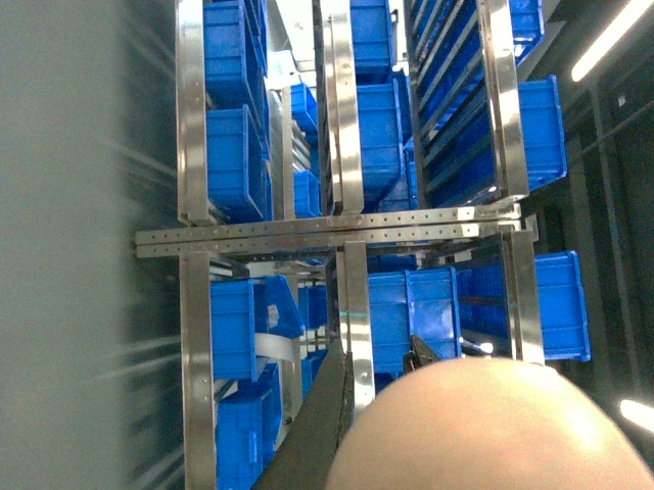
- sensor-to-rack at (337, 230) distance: 1.52 m
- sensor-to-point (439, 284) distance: 1.40 m
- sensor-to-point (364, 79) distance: 1.54 m
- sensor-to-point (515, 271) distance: 1.31 m
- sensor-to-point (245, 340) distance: 1.42 m
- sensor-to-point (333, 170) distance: 1.38 m
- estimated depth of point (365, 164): 1.42 m
